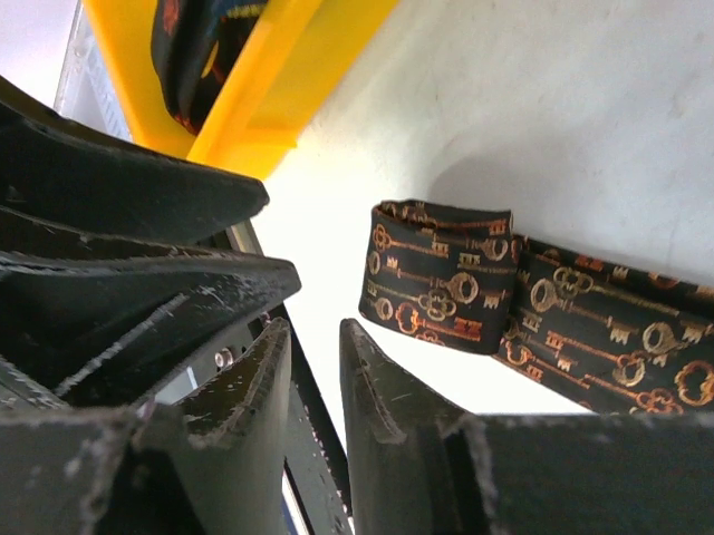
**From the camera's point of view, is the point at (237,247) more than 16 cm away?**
Yep.

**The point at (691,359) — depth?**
~14 cm.

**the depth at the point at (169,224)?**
~19 cm.

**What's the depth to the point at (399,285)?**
~18 cm.

